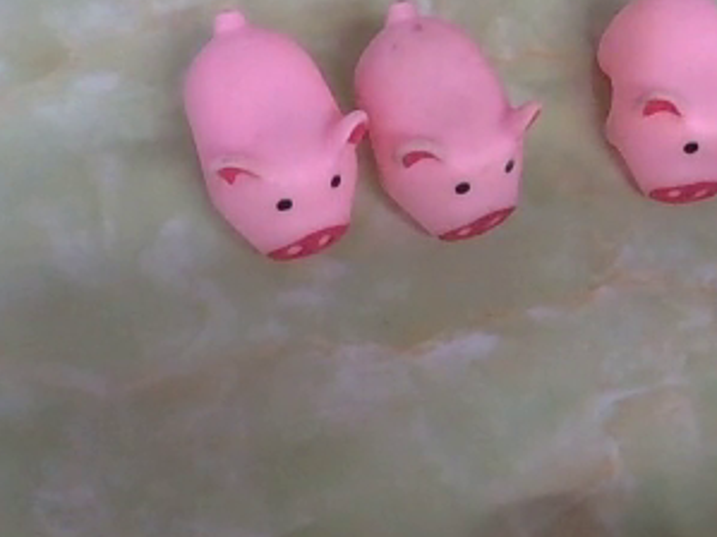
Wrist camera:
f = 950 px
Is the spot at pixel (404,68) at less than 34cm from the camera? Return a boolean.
true
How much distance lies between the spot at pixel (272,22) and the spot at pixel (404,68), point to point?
4.3cm
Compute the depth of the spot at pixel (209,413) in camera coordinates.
19.0cm
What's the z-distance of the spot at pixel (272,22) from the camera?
21.5cm
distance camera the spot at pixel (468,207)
19.0cm
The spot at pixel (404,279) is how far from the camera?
20.3cm
